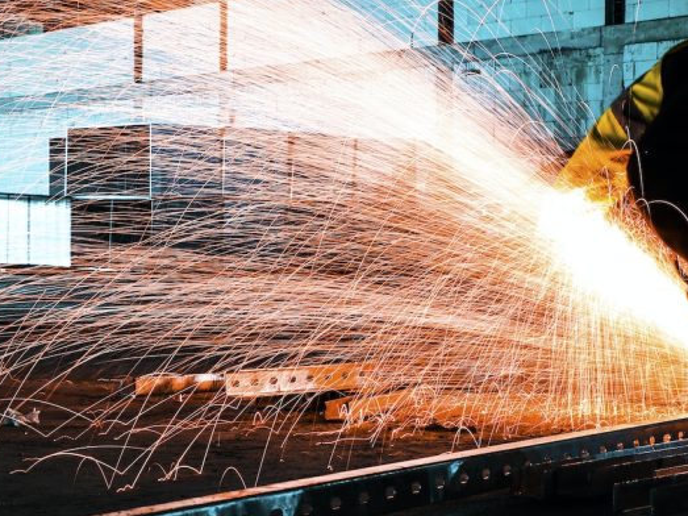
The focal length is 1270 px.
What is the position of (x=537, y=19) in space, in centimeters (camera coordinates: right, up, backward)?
(181, 223, -1180)

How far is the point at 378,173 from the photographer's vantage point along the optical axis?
9388mm

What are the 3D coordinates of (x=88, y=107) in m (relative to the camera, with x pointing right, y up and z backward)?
(-3.26, 1.92, -16.43)

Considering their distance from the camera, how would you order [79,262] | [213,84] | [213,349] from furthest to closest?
[79,262] > [213,84] > [213,349]

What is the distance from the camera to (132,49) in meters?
15.9

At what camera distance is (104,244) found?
1544 cm

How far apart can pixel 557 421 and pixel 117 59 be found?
1169 centimetres

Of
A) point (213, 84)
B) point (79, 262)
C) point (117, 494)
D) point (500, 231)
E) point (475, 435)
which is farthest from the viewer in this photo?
point (79, 262)

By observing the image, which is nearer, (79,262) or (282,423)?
(282,423)

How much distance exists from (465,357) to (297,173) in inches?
258

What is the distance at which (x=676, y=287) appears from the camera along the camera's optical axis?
4.80 metres

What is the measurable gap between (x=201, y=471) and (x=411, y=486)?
103 cm

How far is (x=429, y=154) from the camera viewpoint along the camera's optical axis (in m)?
7.11

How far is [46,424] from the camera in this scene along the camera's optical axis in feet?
16.6

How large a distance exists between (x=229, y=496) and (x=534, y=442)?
1215 mm

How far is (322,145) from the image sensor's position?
10.9 meters

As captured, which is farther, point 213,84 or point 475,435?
point 213,84

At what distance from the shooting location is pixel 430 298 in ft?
20.4

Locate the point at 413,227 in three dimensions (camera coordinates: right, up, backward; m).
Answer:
(0.41, 0.18, -7.36)

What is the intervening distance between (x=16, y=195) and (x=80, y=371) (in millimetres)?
10387

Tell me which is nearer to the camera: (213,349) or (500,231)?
(500,231)

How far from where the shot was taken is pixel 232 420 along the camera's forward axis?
5130mm

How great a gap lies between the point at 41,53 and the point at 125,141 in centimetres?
349
